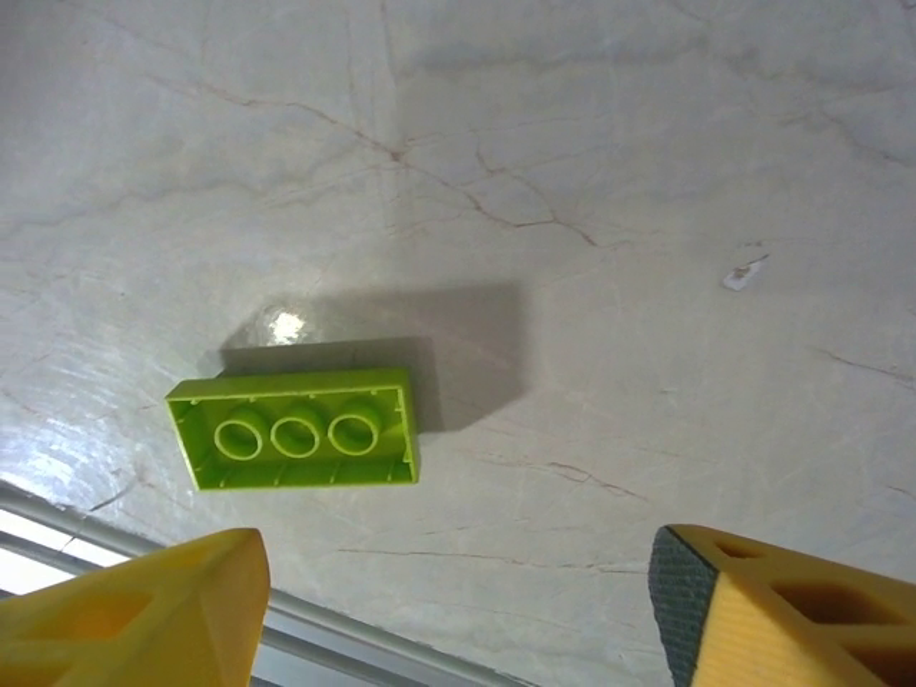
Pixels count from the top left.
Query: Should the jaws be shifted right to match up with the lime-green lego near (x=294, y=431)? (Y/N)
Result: N
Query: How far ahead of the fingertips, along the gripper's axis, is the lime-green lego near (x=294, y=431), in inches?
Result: 2.4
